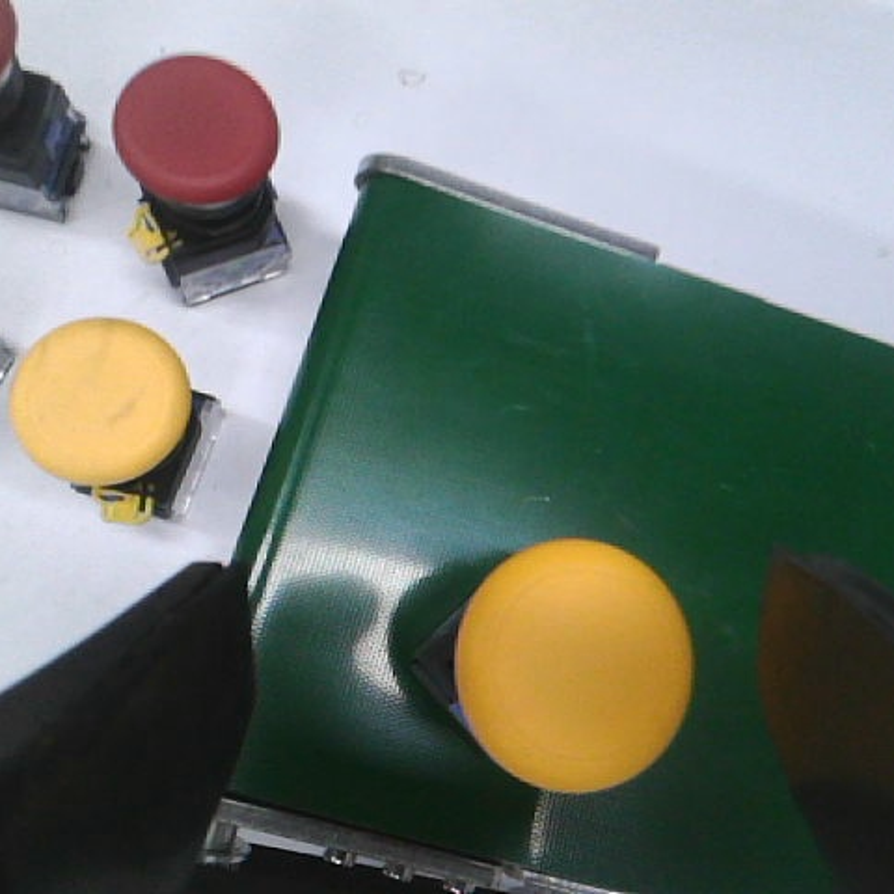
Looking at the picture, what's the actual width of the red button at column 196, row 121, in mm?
The true width of the red button at column 196, row 121 is 38mm.
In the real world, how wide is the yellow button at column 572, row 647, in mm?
The breadth of the yellow button at column 572, row 647 is about 40mm.
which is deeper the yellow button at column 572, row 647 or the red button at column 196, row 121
From the camera's viewpoint, the farther of the yellow button at column 572, row 647 and the red button at column 196, row 121 is the red button.
